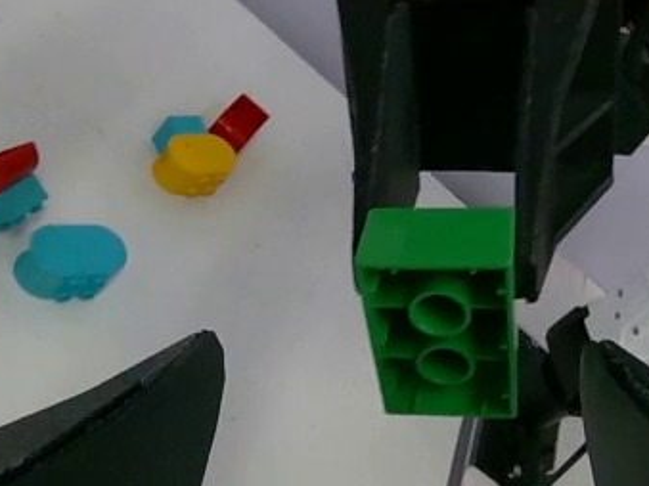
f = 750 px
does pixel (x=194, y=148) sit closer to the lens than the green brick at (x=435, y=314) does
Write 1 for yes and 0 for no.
0

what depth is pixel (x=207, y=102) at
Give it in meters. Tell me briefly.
The distance between the lens and pixel (x=207, y=102) is 0.717 meters.

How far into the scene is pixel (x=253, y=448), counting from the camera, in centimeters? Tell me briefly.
Pixel (x=253, y=448) is at a depth of 54.3 centimeters.

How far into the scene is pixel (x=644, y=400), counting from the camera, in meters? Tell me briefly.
The camera sees pixel (x=644, y=400) at a depth of 0.102 meters.

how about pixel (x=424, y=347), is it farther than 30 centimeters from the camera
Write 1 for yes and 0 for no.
0

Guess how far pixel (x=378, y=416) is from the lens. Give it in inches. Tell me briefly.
The depth of pixel (x=378, y=416) is 24.8 inches.

